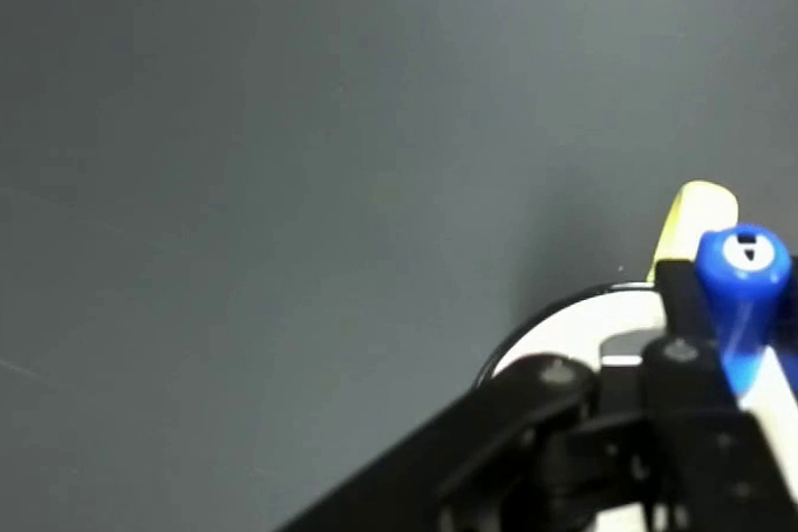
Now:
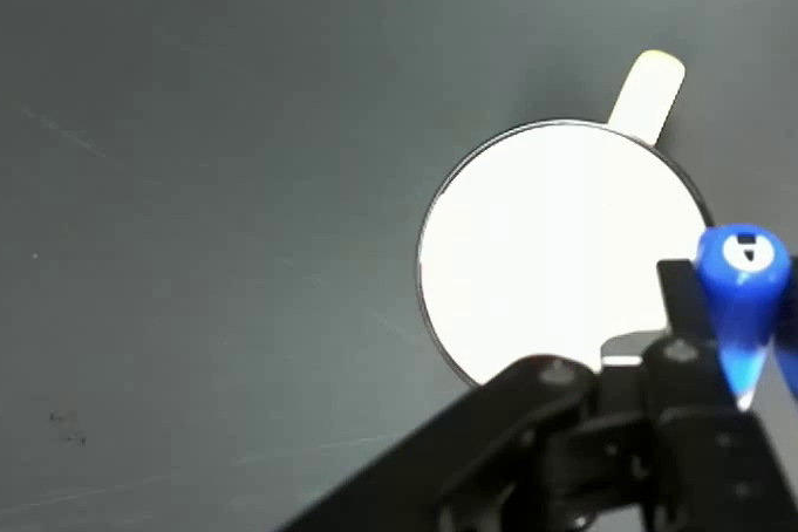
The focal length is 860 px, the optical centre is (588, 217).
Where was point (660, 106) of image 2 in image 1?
hidden
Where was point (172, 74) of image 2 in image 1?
[121, 275]
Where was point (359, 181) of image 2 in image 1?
[355, 371]
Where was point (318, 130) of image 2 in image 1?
[300, 318]
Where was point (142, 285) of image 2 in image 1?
[104, 531]
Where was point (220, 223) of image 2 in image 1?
[194, 443]
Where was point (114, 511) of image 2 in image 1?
out of view
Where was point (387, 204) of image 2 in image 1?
[391, 394]
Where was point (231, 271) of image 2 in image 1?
[212, 499]
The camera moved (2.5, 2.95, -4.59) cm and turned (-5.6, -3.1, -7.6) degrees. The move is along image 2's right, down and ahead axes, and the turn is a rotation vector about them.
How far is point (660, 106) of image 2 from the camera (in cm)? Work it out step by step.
In image 1: hidden, so can't triangulate
Depth ≈ 28.1 cm
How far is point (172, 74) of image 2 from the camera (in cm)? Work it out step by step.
In image 1: (121, 275)
Lens distortion: small
Corrected for the turn = (121, 275) rotated by (5.6, 3.1, 7.6) degrees = (181, 133)
Disparity in y = 133 - 74 = 59 px
Pixels from centre = 133 - 217 = -84 px
Depth = (focal length × move down - pixels from centre × move ahead) / disparity = (860 × 2.95 - (-84) × (-4.59)) / 59 = (2537 - 385.56) / 59 = 2151.44 / 59 = 36.5 cm
